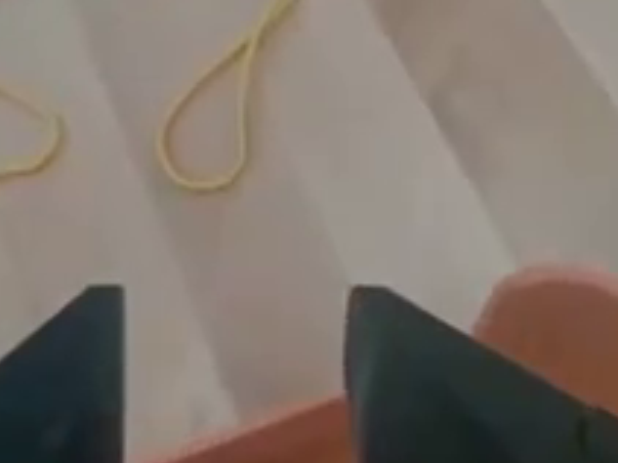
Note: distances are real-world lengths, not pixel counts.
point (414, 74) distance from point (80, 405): 25.0 cm
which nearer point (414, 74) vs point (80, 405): Point (80, 405)
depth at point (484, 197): 29.9 cm
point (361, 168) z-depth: 30.6 cm
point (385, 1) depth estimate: 32.5 cm
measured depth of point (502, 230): 29.5 cm
